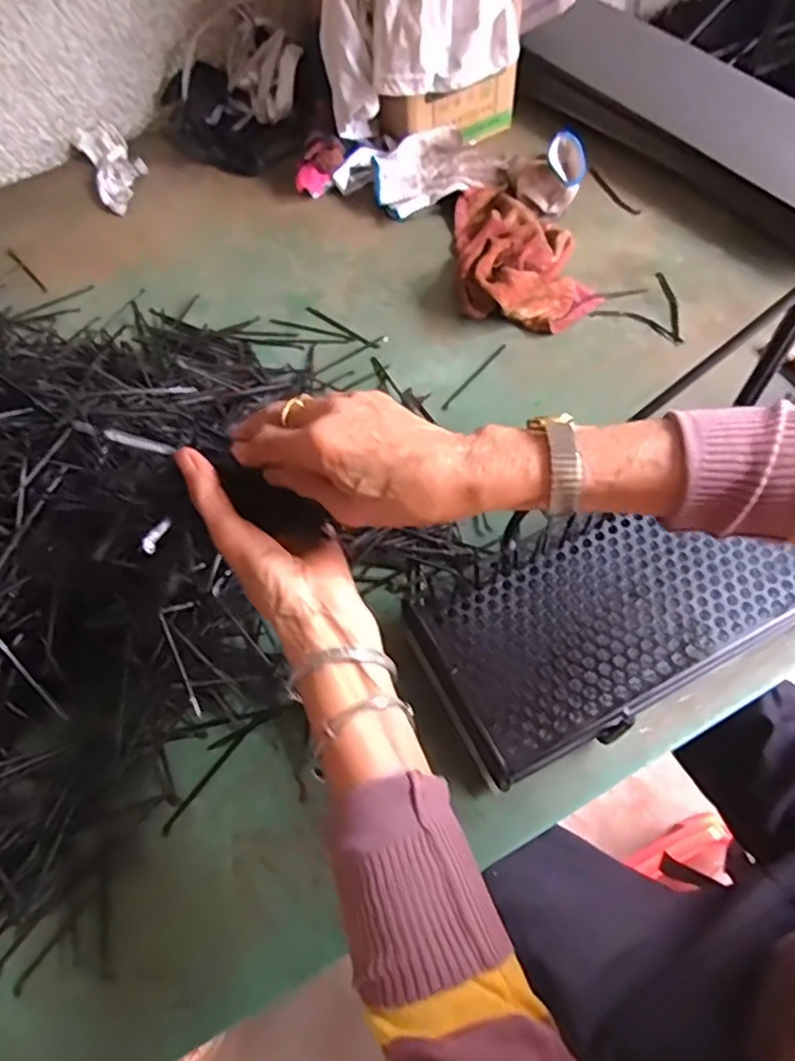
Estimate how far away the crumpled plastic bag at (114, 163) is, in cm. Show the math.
Edge pixels: (78, 128), (123, 216)
True size ≈ 13.6 cm
Apparent size = √((123 − 78)² + (216 − 128)²) = 99 px
Focal length ≈ 630 px
Depth = focal length × true size ÷ apparent size = 630 × 13.6 ÷ 99 = 86.5 cm
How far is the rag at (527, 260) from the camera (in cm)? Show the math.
Edge pixels: (459, 299), (603, 299)
True size ≈ 16.6 cm
Apparent size = 603 − 459 = 144 px
Depth = focal length × true size ÷ apparent size = 630 × 16.6 ÷ 144 = 72.6 cm
